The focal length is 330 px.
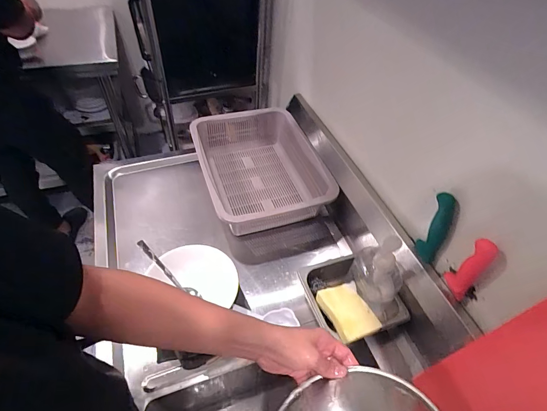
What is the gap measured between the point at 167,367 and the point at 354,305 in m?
0.342

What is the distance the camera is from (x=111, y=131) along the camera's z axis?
1629 millimetres

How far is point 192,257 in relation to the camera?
0.653 m

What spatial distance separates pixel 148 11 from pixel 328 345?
1006 millimetres

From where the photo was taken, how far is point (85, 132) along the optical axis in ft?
5.218

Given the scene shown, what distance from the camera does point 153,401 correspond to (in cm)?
54.8

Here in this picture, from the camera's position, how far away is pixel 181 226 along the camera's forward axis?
0.781 metres

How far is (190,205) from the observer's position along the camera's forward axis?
2.631 feet

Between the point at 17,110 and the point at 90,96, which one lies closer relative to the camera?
the point at 17,110

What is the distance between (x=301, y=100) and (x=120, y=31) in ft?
3.870

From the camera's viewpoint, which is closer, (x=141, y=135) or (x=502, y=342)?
(x=502, y=342)

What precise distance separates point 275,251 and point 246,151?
1.112 ft

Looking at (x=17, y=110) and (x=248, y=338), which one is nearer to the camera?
(x=248, y=338)

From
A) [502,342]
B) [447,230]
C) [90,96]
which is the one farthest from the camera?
[90,96]

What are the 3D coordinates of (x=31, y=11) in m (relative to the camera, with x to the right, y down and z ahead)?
(-0.866, -0.692, 1.179)

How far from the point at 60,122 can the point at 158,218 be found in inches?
33.09

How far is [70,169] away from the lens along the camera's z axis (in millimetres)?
1445

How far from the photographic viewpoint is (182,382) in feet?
1.858

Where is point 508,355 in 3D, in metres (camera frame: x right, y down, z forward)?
(0.311, 0.198, 0.435)

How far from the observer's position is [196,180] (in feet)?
2.707

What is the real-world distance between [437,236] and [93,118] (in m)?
1.611

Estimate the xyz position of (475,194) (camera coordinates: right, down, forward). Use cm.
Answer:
(30.5, -1.7, 49.9)

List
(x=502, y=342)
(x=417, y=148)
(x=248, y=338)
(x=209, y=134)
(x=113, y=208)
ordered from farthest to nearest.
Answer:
1. (x=417, y=148)
2. (x=209, y=134)
3. (x=113, y=208)
4. (x=502, y=342)
5. (x=248, y=338)
